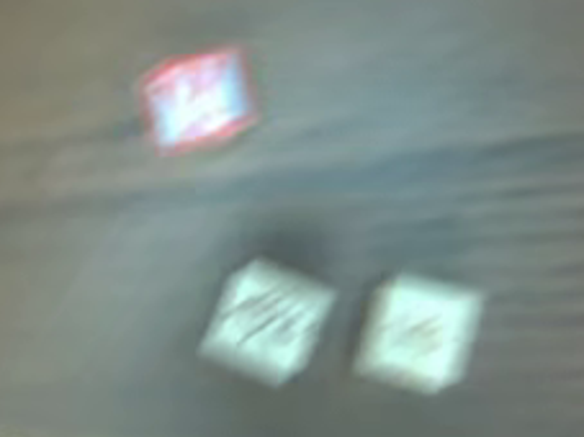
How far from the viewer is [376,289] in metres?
0.31

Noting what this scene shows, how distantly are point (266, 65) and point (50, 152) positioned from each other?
89 mm

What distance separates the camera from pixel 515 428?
0.31m

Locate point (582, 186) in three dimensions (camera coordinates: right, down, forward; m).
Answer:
(0.103, -0.012, 0.314)

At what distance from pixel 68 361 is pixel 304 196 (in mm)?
108

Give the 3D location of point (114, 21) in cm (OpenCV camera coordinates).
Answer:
(-6.9, -7.6, 31.4)

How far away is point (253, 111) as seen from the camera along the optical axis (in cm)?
31.3

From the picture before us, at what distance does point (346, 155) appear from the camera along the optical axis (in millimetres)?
313

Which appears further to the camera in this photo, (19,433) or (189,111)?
(19,433)

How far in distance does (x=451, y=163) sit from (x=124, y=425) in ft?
0.51

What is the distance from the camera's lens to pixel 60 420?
0.31 metres

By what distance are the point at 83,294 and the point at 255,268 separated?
6.6 cm

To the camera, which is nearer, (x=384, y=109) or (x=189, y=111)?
(x=189, y=111)

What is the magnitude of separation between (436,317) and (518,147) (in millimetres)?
76

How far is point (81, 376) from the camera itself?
0.31 metres

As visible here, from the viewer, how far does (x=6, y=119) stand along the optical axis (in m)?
0.31

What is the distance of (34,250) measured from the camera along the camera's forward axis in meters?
0.31

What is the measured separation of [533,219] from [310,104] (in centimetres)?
9.1

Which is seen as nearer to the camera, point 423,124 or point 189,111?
point 189,111

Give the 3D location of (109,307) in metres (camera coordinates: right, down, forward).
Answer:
(-0.069, 0.033, 0.309)

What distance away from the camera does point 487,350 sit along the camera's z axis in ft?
1.02
